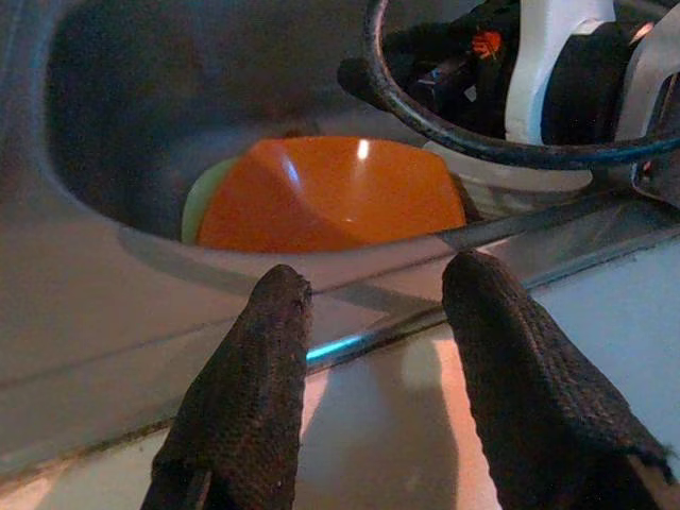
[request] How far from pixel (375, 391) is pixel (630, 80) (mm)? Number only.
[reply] 119
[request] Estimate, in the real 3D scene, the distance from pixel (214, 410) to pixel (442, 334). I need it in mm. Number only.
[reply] 76
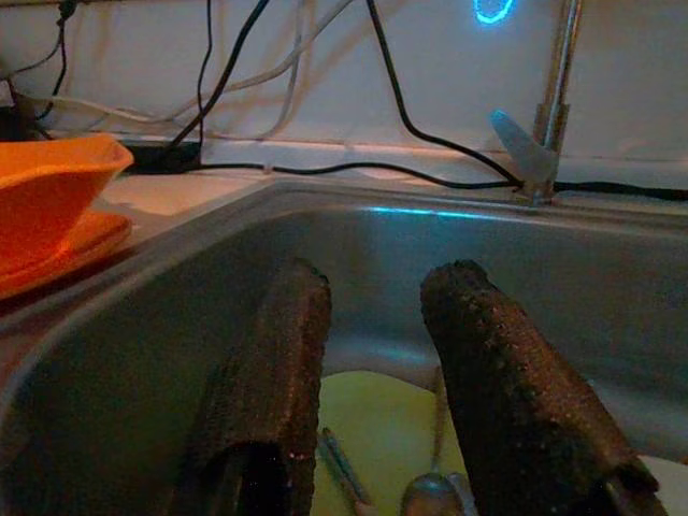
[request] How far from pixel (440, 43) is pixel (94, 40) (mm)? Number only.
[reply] 434
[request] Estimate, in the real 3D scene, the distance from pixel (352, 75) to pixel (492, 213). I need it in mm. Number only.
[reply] 216
